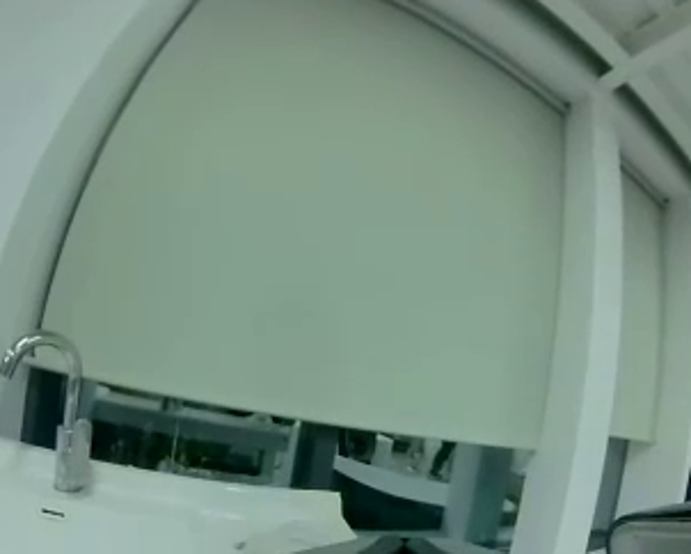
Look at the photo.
> Between pixel (197,367) and pixel (165,97), which is further from where the shot was taken?
pixel (165,97)
> Please report the distance between the lens and pixel (545,511). Answer in m. Digits only.
0.861
> Tell me the distance from the viewpoint to pixel (280,140). Answer in m. Digits only.
0.976
